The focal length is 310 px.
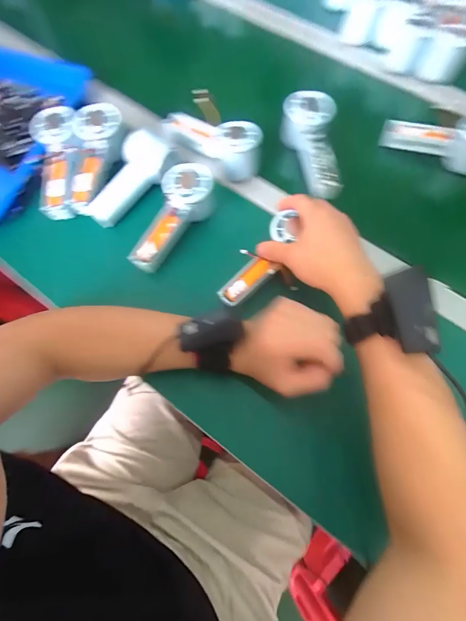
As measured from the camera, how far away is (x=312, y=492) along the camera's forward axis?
406 mm

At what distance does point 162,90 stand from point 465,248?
3.344 ft

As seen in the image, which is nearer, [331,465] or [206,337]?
[206,337]

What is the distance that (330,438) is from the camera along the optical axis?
43.0 centimetres

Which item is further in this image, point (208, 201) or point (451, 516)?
point (208, 201)

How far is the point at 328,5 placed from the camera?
2.169 feet

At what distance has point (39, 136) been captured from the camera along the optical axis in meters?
0.44

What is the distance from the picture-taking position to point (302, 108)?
462 millimetres

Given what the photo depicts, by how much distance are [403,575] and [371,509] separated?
191 millimetres

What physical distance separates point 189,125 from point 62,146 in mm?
186

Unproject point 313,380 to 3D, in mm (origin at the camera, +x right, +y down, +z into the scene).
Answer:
(76, 66, 290)

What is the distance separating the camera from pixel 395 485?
238 mm

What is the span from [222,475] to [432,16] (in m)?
0.85

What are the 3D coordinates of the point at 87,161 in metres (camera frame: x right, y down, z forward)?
(-0.213, -0.218, 0.452)

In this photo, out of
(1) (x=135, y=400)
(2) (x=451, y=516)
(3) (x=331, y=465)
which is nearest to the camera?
(2) (x=451, y=516)

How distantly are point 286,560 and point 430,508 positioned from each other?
1.081 feet

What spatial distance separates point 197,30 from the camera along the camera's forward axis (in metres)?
0.77

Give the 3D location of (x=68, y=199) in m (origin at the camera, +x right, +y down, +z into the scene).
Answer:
(-0.232, -0.156, 0.434)

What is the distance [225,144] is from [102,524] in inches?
20.95

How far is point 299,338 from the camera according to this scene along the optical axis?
267 millimetres

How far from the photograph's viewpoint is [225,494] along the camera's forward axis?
0.49 metres

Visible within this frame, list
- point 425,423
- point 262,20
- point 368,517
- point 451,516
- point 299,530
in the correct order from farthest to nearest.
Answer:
point 262,20
point 299,530
point 368,517
point 425,423
point 451,516

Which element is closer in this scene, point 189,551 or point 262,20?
point 189,551
